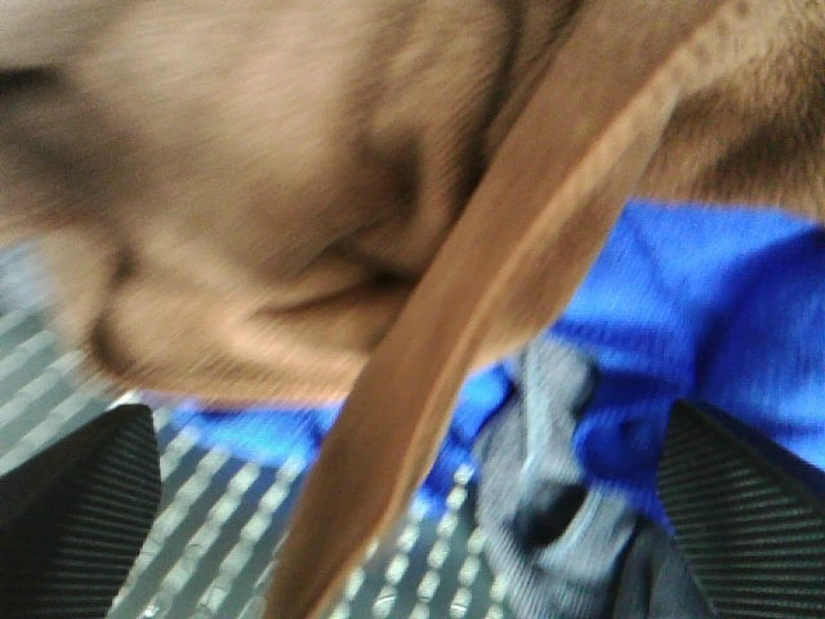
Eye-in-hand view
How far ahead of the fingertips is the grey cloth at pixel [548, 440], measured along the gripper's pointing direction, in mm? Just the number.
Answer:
43
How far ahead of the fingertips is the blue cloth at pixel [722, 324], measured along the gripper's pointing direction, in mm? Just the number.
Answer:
25
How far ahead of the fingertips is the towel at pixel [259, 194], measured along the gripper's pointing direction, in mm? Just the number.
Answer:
47
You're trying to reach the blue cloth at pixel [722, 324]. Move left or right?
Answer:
right
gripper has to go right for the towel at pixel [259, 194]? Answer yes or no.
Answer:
No.
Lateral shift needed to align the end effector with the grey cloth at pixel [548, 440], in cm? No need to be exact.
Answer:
right: 4
